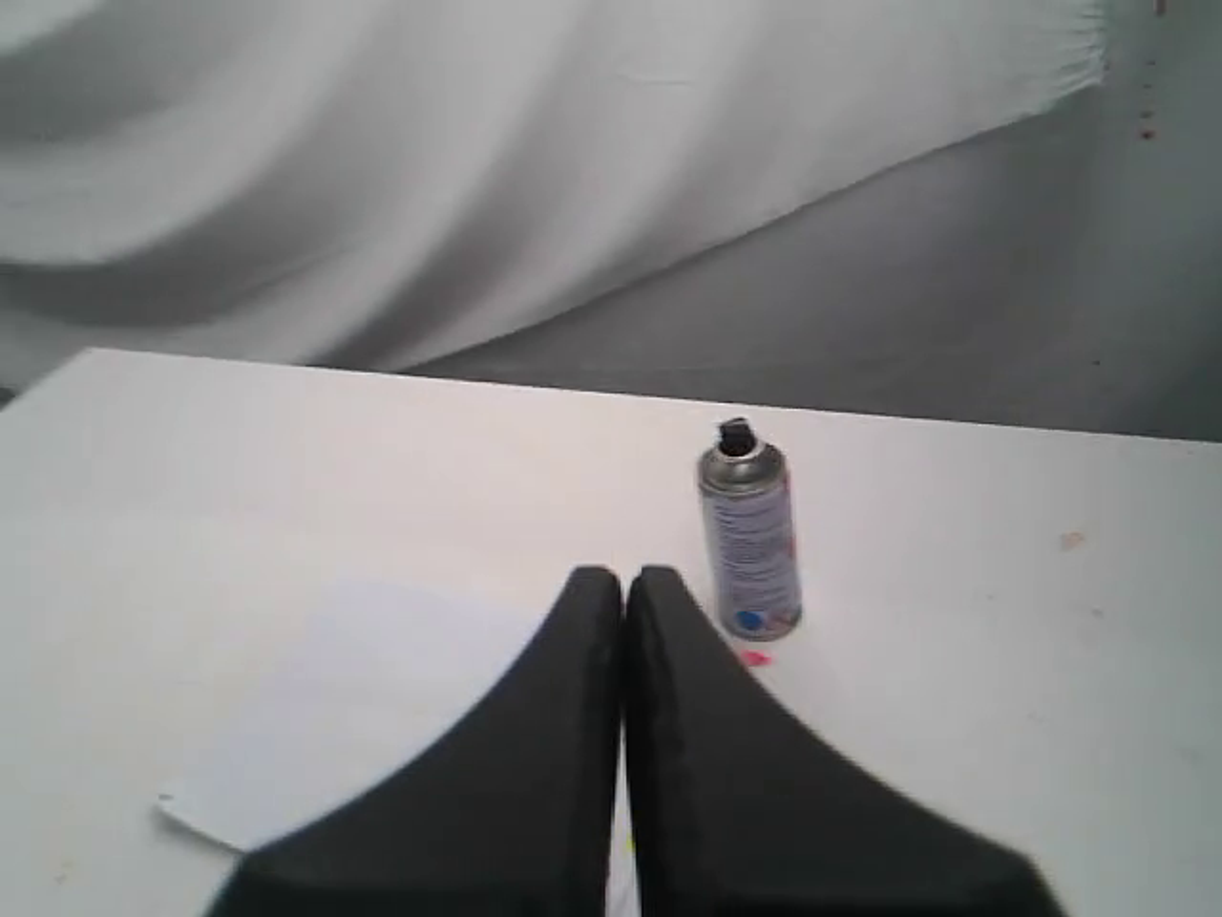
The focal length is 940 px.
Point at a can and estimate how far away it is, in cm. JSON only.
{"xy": [749, 537], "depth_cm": 59.7}
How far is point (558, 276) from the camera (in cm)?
116.5
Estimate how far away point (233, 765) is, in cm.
63.6
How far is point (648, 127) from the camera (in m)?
1.01
